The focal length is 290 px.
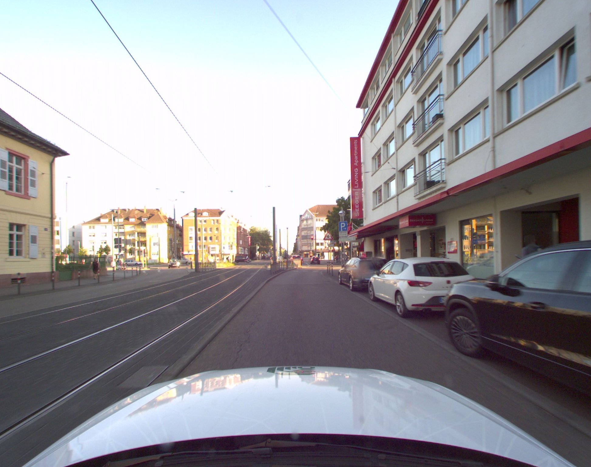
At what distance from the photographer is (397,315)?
714 centimetres

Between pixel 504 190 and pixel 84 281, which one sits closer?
pixel 504 190

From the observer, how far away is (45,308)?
30.4 ft

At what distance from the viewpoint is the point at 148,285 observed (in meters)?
16.6

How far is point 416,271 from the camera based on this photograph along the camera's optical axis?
693 centimetres

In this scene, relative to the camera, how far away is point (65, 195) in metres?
23.8

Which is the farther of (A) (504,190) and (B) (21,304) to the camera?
(B) (21,304)

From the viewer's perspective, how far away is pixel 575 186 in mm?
7366

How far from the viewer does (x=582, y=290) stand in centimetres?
276

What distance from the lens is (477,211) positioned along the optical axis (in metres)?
11.1

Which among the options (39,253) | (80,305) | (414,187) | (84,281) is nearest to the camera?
(80,305)

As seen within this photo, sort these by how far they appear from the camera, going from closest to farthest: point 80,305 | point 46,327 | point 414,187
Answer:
1. point 46,327
2. point 80,305
3. point 414,187

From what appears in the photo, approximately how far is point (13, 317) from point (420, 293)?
10.3 metres

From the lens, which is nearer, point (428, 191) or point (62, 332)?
point (62, 332)

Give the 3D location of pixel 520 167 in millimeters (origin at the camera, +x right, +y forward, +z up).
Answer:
(5099, 6954, 1454)

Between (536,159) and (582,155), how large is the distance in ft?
2.45

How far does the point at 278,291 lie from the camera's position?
12921mm

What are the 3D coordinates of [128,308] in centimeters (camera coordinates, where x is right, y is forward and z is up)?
(-485, 826, -217)

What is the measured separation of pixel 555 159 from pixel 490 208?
13.4 feet

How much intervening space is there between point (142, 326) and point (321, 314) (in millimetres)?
4310

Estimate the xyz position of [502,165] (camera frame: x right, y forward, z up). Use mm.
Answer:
(5018, 7416, 1591)

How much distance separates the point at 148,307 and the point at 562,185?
11.6 meters

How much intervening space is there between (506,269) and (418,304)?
312cm
